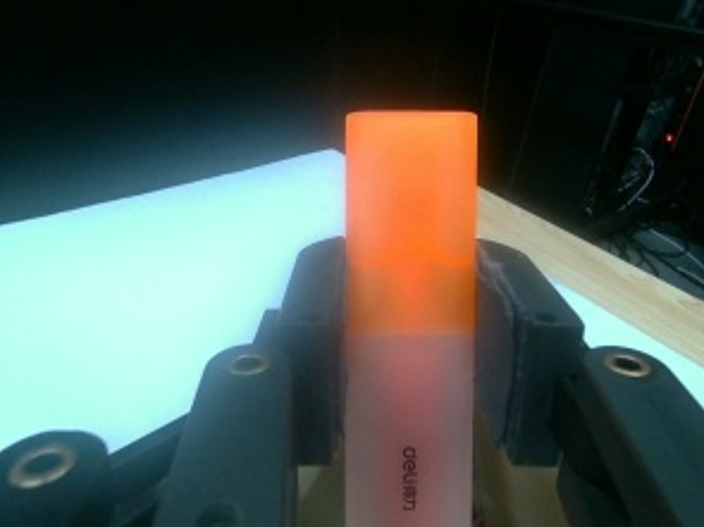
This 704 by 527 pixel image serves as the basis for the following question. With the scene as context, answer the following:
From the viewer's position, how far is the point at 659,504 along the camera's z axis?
0.049 metres

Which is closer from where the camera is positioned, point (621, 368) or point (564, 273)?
point (621, 368)

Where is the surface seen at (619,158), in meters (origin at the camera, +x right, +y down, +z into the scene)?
(0.851, -0.334, 1.623)

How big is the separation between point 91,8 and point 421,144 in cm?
98.8

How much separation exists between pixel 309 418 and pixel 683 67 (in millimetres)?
1942

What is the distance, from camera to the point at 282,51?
1133 millimetres

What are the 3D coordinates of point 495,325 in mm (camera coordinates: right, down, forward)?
(24, 10, 84)

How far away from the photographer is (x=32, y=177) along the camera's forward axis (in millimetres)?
918

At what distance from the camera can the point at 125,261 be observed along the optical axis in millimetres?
357

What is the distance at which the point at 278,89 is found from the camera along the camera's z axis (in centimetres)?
116.3

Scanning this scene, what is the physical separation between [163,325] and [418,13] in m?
1.171

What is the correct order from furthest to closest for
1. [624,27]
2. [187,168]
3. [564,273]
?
[187,168]
[624,27]
[564,273]

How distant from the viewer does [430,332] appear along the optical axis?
94 mm

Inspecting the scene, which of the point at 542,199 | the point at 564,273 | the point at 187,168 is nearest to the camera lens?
the point at 564,273

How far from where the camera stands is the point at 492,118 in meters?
1.356

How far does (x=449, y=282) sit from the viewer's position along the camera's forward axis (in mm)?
94

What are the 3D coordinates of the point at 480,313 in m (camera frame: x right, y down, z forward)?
(0.023, 0.009, 0.093)

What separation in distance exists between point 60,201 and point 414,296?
3.379 feet

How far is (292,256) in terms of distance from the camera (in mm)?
369

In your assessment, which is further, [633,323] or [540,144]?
[540,144]

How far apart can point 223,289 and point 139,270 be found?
62mm

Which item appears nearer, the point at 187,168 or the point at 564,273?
the point at 564,273

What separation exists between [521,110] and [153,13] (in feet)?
2.858
